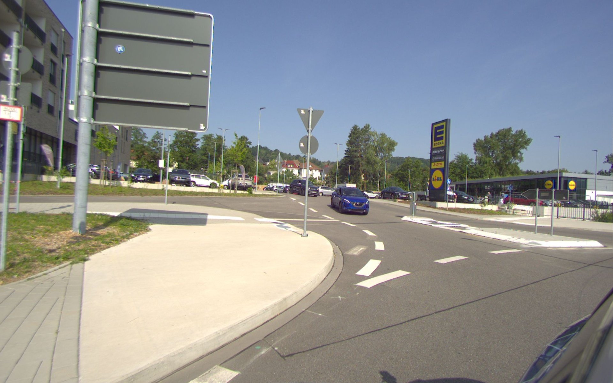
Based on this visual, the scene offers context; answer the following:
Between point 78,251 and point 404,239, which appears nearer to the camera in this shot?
point 78,251

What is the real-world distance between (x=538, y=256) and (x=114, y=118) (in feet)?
38.2

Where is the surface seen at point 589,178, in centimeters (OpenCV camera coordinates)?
(5834, -189, 6445)

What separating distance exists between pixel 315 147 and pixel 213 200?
13797mm

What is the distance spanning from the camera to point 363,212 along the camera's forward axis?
2108 cm

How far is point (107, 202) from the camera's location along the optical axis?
1571cm

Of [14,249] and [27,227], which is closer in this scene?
[14,249]

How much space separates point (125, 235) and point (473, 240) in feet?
36.3

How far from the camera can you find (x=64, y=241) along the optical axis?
6.58 m

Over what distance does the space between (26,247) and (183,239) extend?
2.96m

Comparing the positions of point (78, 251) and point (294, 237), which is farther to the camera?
point (294, 237)

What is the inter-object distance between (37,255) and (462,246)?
34.1ft

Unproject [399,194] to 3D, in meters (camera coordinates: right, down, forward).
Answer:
(10.52, 0.75, 34.47)

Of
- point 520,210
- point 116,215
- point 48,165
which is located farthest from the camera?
point 48,165

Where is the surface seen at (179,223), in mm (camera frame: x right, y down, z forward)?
(-4247, 1175, 10975)

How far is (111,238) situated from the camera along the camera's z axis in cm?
721

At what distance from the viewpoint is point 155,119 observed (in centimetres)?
791

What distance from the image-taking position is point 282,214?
1707cm

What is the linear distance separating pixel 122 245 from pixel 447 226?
1414 centimetres

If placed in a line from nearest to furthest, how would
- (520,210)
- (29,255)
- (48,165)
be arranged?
1. (29,255)
2. (520,210)
3. (48,165)

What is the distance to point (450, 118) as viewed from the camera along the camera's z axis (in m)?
30.7

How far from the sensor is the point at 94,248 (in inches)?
244

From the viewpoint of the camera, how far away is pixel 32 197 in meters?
16.0
